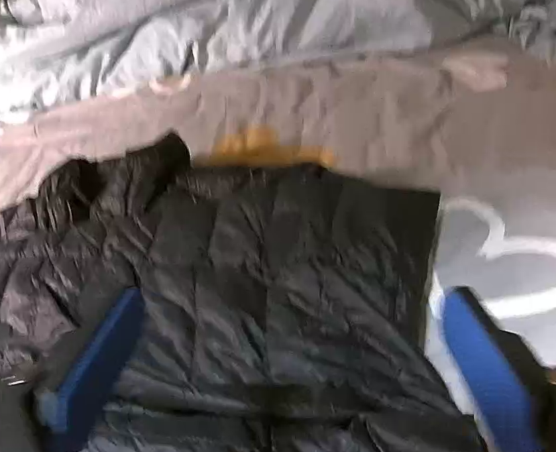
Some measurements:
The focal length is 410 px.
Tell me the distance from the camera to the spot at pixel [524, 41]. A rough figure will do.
53 centimeters

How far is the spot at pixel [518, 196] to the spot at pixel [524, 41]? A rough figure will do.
40 centimeters

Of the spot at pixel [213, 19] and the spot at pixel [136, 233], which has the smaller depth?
the spot at pixel [136, 233]

